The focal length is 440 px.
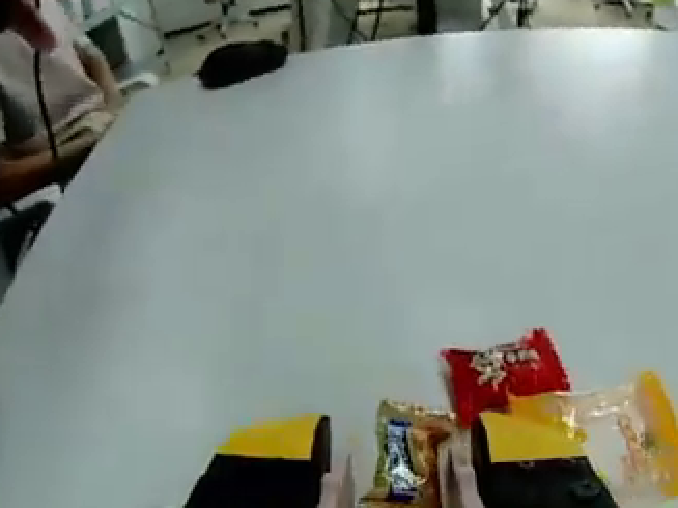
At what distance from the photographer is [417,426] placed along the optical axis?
0.476 feet

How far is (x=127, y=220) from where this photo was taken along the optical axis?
0.272m

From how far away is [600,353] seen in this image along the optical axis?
15.1 centimetres

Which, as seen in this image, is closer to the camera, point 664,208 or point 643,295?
point 643,295

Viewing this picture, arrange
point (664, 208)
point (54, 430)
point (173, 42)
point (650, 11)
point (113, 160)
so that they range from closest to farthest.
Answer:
point (54, 430) < point (664, 208) < point (113, 160) < point (650, 11) < point (173, 42)

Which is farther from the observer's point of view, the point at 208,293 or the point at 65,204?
the point at 65,204

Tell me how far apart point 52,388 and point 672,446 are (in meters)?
0.267

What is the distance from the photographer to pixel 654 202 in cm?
20.5

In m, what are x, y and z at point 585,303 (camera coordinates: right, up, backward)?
(0.107, -0.024, -0.170)

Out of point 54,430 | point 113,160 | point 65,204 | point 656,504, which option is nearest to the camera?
point 656,504

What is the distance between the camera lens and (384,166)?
0.268 metres

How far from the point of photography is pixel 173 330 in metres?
0.198

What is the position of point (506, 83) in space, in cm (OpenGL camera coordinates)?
(14.1, 14.5, -33.5)

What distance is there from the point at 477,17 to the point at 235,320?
2573 millimetres

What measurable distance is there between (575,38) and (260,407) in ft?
1.640

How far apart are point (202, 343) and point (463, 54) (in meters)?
0.365

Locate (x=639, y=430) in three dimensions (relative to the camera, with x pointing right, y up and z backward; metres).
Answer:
(0.095, -0.061, -0.111)

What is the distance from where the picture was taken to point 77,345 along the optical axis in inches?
7.86

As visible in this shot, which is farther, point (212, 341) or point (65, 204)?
point (65, 204)

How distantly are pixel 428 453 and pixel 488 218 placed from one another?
0.130m

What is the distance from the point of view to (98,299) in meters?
0.222

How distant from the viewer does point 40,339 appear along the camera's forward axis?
206 mm

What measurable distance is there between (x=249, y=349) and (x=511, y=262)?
125mm
